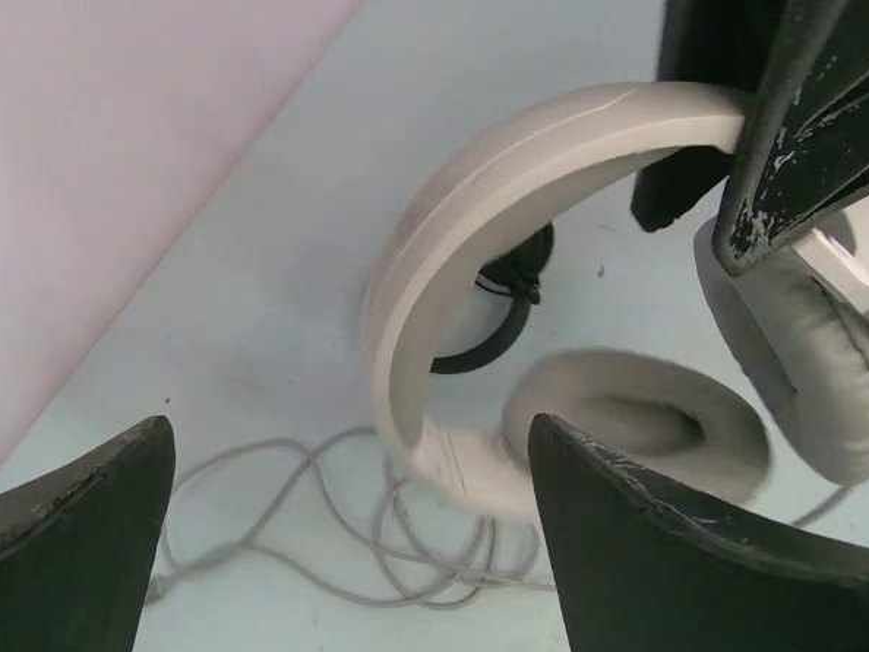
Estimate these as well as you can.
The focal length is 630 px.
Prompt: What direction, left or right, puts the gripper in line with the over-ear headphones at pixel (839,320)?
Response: Right.

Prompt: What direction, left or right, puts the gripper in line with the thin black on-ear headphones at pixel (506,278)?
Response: Right.

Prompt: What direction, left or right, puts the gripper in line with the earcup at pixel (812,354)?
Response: Right.

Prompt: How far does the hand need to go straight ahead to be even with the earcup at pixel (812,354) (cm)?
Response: 3.9 centimetres.

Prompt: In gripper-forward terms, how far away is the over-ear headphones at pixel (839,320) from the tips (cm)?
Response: 4.3 centimetres.

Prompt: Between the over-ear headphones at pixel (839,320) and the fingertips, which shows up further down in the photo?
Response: The fingertips.

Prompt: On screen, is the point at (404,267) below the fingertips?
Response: No.

